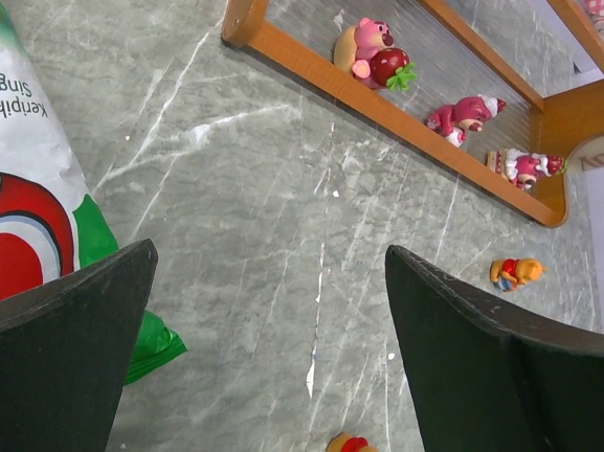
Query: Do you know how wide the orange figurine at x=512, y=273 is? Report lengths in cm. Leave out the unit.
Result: 2.8
